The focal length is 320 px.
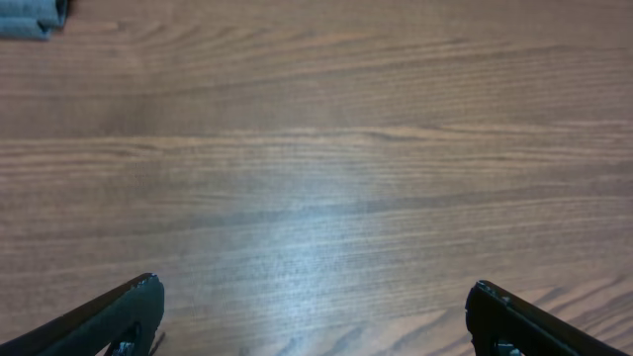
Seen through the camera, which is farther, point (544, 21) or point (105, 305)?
point (544, 21)

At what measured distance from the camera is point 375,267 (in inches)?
9.73

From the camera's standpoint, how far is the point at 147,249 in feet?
0.72

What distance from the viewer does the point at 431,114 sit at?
322 mm

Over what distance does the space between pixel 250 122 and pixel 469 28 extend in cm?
30.3

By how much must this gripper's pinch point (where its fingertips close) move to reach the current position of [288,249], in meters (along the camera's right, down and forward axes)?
(-0.021, 0.019, 0.144)

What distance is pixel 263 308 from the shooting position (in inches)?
8.64

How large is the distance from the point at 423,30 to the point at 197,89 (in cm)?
26.5

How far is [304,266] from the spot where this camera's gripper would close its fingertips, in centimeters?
14.5

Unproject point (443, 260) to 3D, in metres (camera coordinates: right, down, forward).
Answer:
(0.103, 0.067, 0.261)

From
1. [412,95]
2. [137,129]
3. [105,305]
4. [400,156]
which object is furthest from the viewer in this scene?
[412,95]

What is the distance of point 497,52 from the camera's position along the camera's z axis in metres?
0.38

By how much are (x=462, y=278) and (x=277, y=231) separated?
0.15 meters

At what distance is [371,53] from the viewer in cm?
33.9

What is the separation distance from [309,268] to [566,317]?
0.22 metres

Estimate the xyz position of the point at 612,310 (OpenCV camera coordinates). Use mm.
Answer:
(254, 113, 275)

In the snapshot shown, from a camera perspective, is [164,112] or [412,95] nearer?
[164,112]

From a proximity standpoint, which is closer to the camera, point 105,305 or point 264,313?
point 105,305

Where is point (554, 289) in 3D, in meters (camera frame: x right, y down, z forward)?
(0.202, 0.094, 0.271)

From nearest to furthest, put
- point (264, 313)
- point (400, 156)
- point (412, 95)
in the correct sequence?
point (264, 313) < point (400, 156) < point (412, 95)

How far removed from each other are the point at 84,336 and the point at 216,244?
16.8cm

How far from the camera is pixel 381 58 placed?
1.114 ft

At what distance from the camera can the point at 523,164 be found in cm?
32.1

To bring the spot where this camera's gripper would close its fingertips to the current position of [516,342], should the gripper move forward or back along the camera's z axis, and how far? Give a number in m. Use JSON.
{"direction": "back", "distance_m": 0.022}

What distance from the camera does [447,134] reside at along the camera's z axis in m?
0.32

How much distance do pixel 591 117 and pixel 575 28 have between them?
0.16 meters

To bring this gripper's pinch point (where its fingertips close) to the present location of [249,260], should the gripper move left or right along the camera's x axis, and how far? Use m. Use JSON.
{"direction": "left", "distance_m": 0.048}
